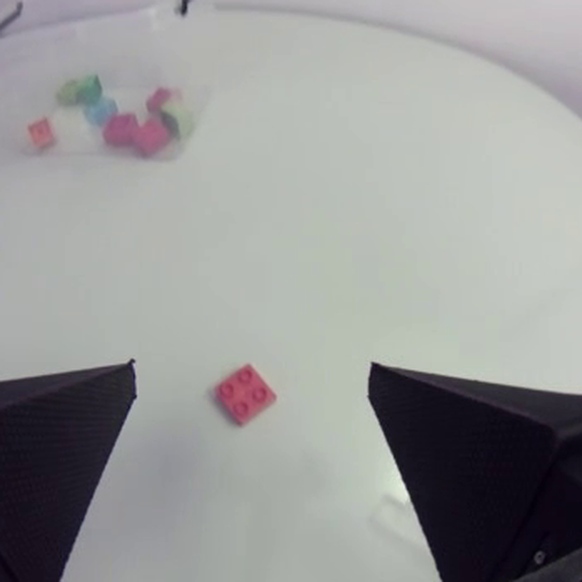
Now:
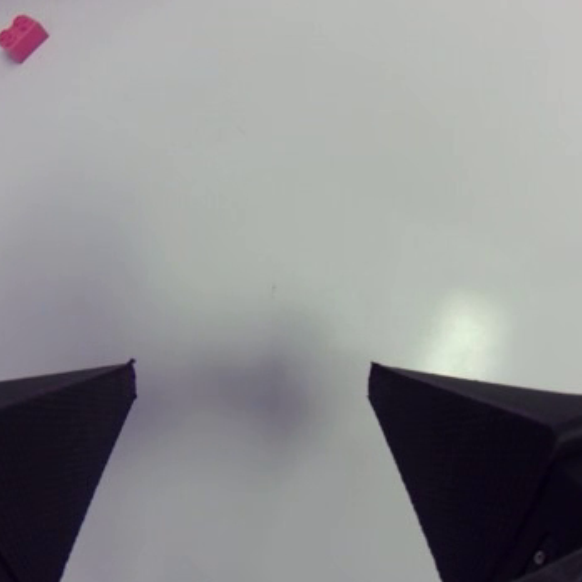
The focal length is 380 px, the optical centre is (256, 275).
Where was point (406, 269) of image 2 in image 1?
[303, 351]
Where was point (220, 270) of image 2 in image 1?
[191, 364]
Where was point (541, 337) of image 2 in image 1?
hidden
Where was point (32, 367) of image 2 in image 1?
hidden
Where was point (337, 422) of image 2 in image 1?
[273, 447]
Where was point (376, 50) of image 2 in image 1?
[278, 214]
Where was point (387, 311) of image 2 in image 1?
[294, 376]
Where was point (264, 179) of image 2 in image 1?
[213, 308]
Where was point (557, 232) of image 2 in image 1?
[414, 308]
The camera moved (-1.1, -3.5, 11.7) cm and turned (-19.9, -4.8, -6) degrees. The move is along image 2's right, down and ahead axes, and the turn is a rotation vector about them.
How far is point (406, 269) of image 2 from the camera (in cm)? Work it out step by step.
In image 1: (303, 351)
Lens distortion: too large to triangulate
Depth ≈ 16.7 cm
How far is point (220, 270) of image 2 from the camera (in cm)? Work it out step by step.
In image 1: (191, 364)
Lens distortion: small
With the camera's turn undone = (191, 364) rotated by (19.9, 4.8, 6) degrees = (223, 225)
Parallax in y = 225 - 270 = -45 px
Pixels from centre = 225 - 275 = -50 px
Depth = (focal length * move down - pixels from centre * move ahead) / parallax = (380 * (-3.5) - (-50) * 11.7) / (-45) = (-1330 - (-585)) / (-45) = -745 / (-45) = 16.6 cm
